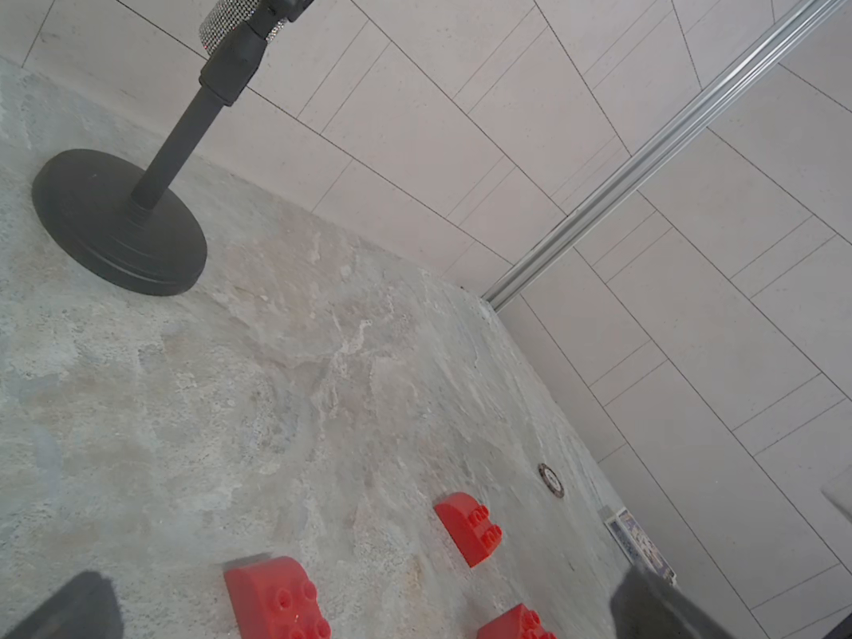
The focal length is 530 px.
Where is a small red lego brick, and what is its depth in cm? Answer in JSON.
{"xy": [283, 627], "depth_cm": 22.3}
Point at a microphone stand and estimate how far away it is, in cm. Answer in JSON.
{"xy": [113, 214], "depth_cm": 32.0}
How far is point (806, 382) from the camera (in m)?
0.67
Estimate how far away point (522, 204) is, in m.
0.80
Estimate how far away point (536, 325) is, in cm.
89.8
